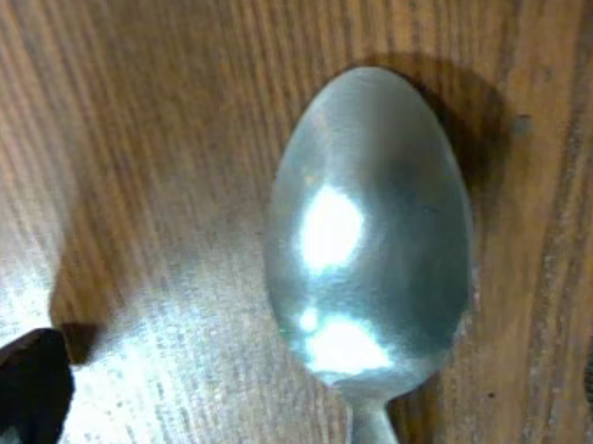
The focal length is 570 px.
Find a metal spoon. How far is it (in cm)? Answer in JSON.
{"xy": [369, 236], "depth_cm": 7.1}
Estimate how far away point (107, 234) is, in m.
0.088
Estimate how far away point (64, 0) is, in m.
0.073
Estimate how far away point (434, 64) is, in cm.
7.5
